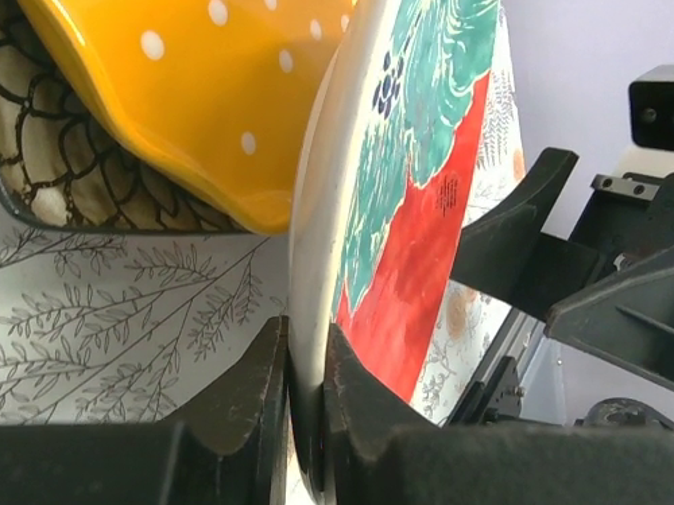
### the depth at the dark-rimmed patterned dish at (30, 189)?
12.0 centimeters

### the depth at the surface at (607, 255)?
30.7 centimeters

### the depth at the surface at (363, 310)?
19.2 centimeters

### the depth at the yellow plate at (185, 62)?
15.5 centimeters

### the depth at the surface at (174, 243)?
19.7 centimeters

